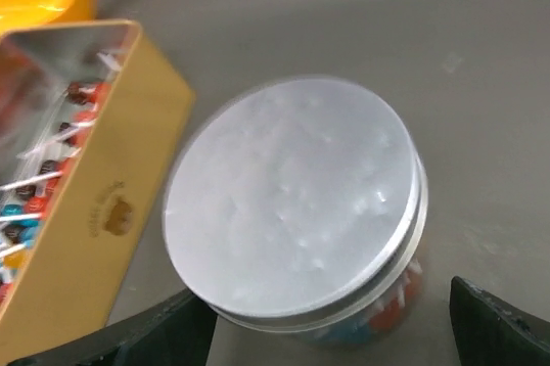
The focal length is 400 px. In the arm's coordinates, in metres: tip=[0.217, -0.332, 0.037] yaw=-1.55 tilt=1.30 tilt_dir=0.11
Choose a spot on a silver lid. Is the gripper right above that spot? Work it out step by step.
Silver lid: at (293, 195)
Where the gripper would land: (331, 289)
Offset right in the image ~ 0.006 m (as if seen from straight overhead; perspective puts the point's pixel left of the landing spot)
Offset up in the image ~ 0.010 m
Image right, in the arm's axes = (cos(yaw), sin(yaw)) = (cos(-1.55), sin(-1.55)) = (0.021, -1.000)
Image up, in the arm's axes = (-sin(yaw), cos(yaw)) = (1.000, 0.021)
Move = offset right * image right + offset up * image up = 0.006 * (0.021, -1.000) + 0.010 * (1.000, 0.021) = (0.010, -0.006) m
Goal = tip + move = (0.217, -0.332) + (0.010, -0.006) = (0.227, -0.338) m
Distance to move = sqrt(0.010**2 + (-0.006)**2) = 0.012 m
Lined up (within 0.02 m)? 0.012 < 0.02, so yes
